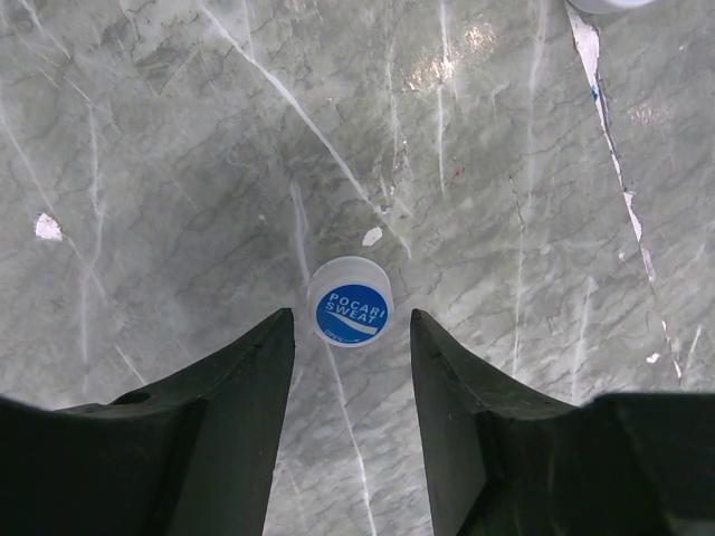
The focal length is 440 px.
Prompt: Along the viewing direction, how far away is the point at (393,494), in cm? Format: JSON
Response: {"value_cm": 22.4}

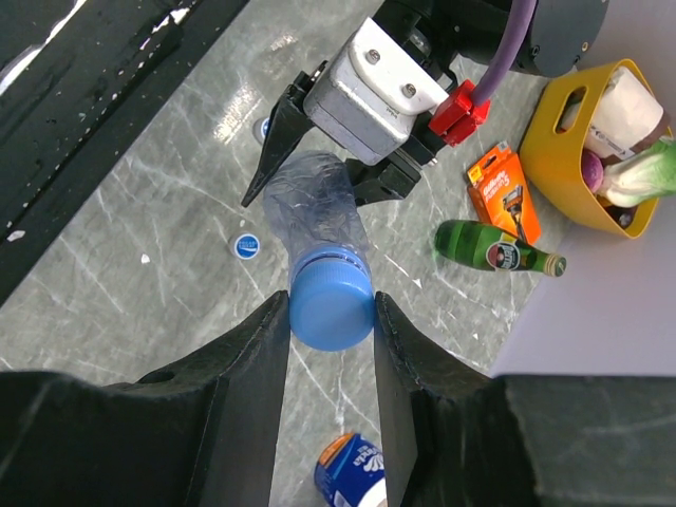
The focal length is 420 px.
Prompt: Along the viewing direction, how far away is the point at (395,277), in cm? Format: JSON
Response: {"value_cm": 61.1}

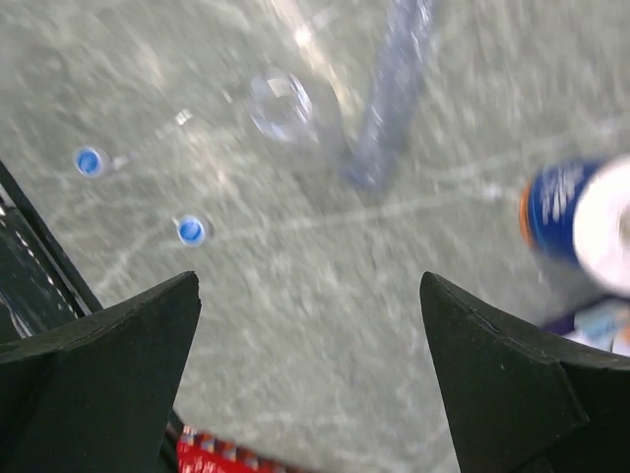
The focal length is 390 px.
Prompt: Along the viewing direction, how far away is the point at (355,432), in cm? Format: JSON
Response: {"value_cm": 44.1}

